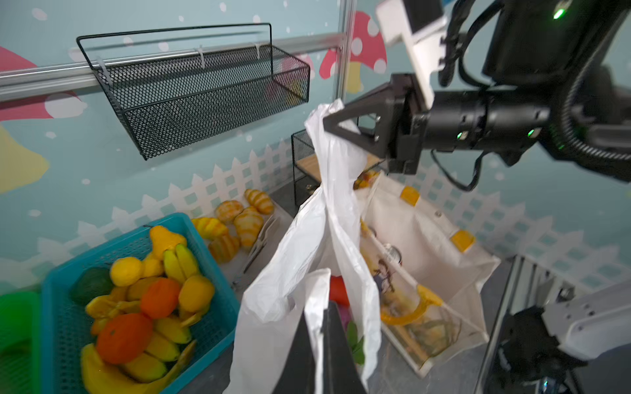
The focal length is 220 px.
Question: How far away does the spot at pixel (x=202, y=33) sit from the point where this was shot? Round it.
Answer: The depth is 19 inches.

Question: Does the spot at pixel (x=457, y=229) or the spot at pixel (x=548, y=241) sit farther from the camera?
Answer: That's the spot at pixel (x=548, y=241).

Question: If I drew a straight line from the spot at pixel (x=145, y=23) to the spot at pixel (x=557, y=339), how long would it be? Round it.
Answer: I get 35 inches.

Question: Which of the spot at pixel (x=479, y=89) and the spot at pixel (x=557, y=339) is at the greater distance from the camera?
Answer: My answer is the spot at pixel (x=557, y=339).

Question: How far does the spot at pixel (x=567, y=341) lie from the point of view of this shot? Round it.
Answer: Estimated at 14 inches.

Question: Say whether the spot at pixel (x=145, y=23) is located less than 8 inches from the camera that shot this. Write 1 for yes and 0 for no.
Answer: 0

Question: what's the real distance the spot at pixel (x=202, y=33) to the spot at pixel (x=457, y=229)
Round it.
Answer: Just about 27 inches.

